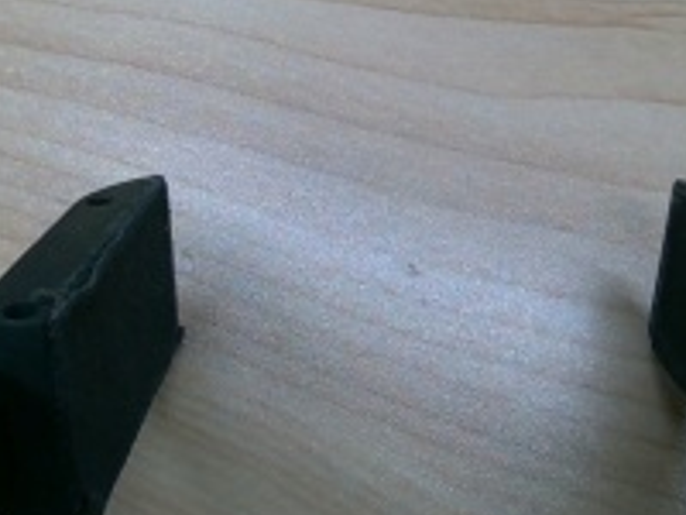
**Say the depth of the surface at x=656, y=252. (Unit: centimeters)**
Roughly 11.1 cm

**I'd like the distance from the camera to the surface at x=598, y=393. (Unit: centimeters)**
Roughly 10.2 cm

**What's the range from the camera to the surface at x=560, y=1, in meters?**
Roughly 0.131 m

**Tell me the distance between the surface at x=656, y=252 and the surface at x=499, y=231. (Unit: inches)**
Roughly 0.9 in

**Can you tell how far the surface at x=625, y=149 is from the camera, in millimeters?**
Roughly 118 mm

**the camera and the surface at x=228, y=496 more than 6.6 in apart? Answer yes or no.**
No

